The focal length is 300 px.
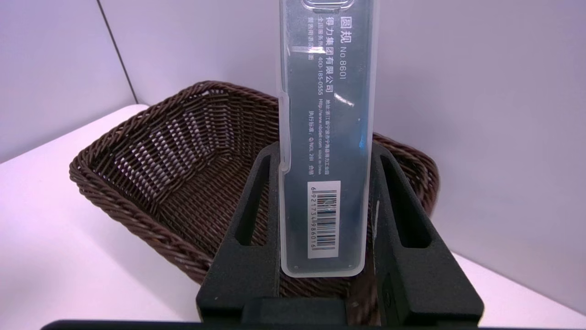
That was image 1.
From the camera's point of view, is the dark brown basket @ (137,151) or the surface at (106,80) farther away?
surface at (106,80)

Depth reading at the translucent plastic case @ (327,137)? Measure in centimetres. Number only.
10.3

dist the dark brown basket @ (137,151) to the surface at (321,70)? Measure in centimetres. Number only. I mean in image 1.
29.0

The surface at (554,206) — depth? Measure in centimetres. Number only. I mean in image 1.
24.3

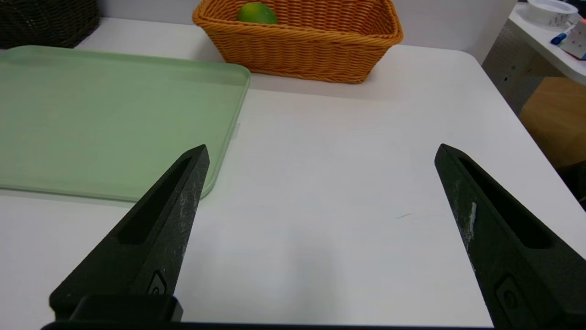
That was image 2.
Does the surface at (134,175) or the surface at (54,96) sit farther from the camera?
surface at (54,96)

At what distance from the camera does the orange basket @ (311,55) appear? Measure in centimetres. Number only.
42.9

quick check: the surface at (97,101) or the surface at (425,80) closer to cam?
surface at (97,101)

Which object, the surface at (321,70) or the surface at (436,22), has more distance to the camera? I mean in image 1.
surface at (436,22)

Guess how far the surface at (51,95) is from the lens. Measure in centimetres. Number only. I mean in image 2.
40.1

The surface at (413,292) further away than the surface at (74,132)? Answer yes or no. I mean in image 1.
No.

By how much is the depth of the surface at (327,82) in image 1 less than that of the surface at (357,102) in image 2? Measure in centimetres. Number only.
33.9

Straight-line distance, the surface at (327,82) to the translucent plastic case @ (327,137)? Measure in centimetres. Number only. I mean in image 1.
1.8

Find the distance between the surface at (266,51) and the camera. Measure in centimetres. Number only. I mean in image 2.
43.1

